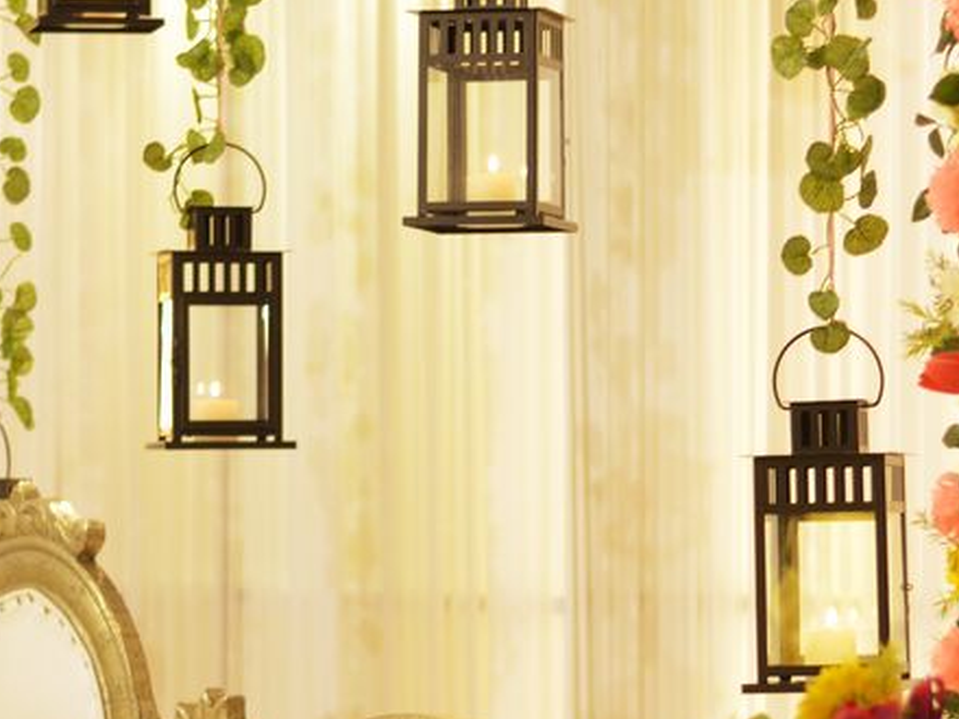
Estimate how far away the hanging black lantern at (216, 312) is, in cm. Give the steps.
Edges: (224, 206), (224, 450)
Actual size ≈ 34.8 cm
Apparent size = 450 - 206 = 244 px
Focal length ≈ 3590 px
Distance = focal length * actual size / apparent size = 3590 * 34.8 / 244 = 512.0 cm
